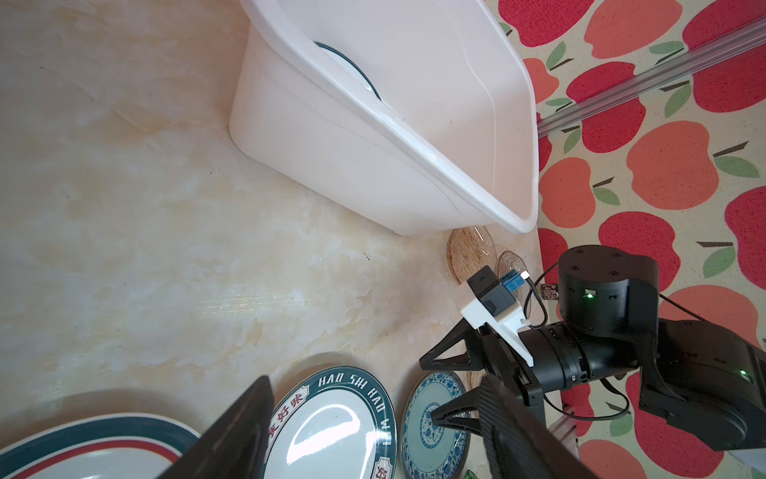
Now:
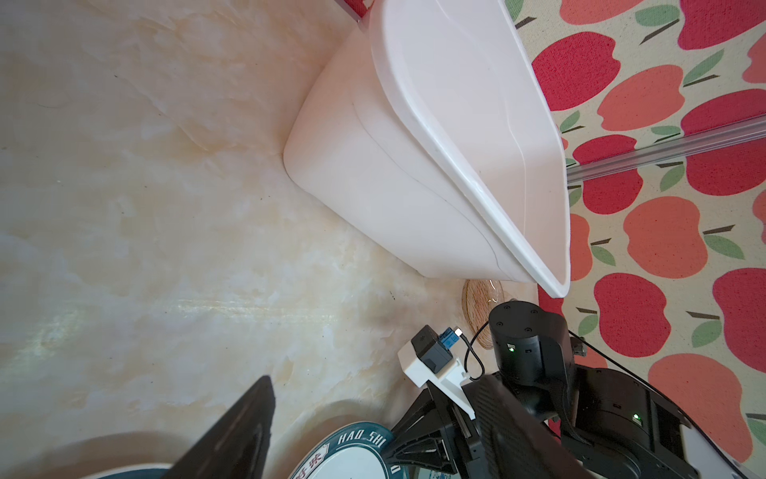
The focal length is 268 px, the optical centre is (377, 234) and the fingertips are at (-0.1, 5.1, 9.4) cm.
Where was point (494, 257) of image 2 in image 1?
[452, 204]
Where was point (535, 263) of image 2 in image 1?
[488, 202]
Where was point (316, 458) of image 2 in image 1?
[298, 398]
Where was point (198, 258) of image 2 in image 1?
[152, 234]
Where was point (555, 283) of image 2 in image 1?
[514, 219]
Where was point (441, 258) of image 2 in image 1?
[411, 215]
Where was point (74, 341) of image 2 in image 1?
[38, 314]
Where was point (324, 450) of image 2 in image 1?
[305, 391]
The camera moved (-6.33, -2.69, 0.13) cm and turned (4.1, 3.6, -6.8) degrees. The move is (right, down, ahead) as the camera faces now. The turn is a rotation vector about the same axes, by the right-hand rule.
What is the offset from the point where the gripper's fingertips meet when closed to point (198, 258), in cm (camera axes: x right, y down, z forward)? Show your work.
In image 1: (152, 234)
Lens distortion: small
Without the rotation = (152, 234) rotated by (-4.1, -3.6, 6.8) degrees = (122, 224)
Shift in x = 122 - 198 = -76 px
Pixels from centre = 122 - 377 = -255 px
Depth = (focal length * move right - pixels from centre * move ahead) / shift = (268 * (-6.33) - (-255) * 0.13) / (-76) = (-1696.44 - (-33.15)) / (-76) = -1663.29 / (-76) = 21.9 cm
Right of the camera = (x - centre x) * depth / focal length = (198 - 377) * 21.9 / 268 = -14.6 cm
Down from the camera = (y - centre y) * depth / focal length = (258 - 234) * 21.9 / 268 = 2.0 cm
Offset = (right, down, depth) - fingertips = (-14.6, 2.0, 21.9) - (-0.1, 5.1, 9.4) = (-14.5, -3.1, 12.5) cm
Between the fingers? no
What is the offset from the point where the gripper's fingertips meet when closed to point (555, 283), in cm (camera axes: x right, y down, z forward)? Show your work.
In image 1: (514, 219)
Lens distortion: small
Without the rotation = (514, 219) rotated by (-4.1, -3.6, 6.8) degrees = (493, 253)
Shift in x = 493 - 555 = -62 px
Pixels from centre = 493 - 377 = 116 px
Depth = (focal length * move right - pixels from centre * move ahead) / shift = (268 * (-6.33) - 116 * 0.13) / (-62) = (-1696.44 - 15.08) / (-62) = -1711.52 / (-62) = 27.6 cm
Right of the camera ~ 18.3 cm
Down from the camera ~ 4.7 cm
Offset = (right, down, depth) - fingertips = (18.3, 4.7, 27.6) - (-0.1, 5.1, 9.4) = (18.4, -0.4, 18.2) cm
Between the fingers? no
